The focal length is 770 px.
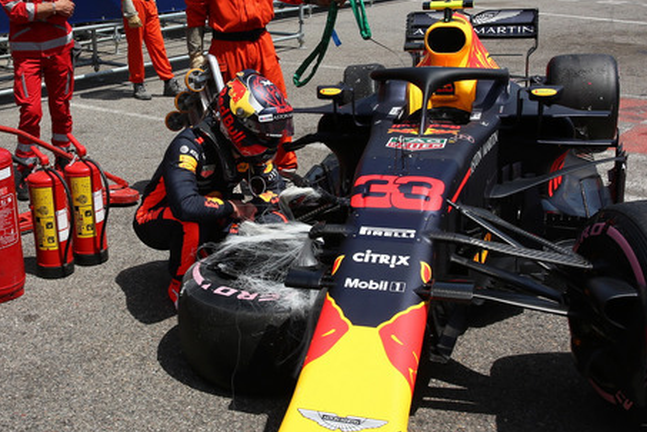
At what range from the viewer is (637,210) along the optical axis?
307cm

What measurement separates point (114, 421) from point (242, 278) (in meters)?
0.80

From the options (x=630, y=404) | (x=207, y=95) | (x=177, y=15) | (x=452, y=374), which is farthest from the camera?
(x=177, y=15)

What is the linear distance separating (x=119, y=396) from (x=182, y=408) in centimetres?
30

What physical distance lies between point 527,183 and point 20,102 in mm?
3837

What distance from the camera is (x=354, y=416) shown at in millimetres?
2516

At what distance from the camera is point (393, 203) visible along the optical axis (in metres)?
3.24

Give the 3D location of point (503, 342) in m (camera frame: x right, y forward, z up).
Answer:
(0.85, 3.86, -0.60)

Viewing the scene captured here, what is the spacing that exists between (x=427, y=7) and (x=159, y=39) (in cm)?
493

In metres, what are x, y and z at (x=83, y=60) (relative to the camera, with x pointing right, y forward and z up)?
(-3.77, 11.69, 2.44)

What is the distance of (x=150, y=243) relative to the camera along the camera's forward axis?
13.8ft

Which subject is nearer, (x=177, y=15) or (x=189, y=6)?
(x=189, y=6)

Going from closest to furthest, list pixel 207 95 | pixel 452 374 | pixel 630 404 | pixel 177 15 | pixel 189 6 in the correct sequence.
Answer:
1. pixel 630 404
2. pixel 452 374
3. pixel 207 95
4. pixel 189 6
5. pixel 177 15

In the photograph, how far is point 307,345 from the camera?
2.96 m

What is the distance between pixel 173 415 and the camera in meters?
3.20

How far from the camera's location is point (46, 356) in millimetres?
3649

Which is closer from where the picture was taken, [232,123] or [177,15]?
[232,123]

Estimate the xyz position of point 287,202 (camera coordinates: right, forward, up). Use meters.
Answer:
(-0.20, 4.16, 0.07)

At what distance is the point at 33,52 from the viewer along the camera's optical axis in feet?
19.3

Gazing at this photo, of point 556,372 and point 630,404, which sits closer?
point 630,404

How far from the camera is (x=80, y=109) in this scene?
8806 mm

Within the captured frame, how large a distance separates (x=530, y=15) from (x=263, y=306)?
3338 millimetres

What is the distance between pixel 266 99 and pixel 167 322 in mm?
1269
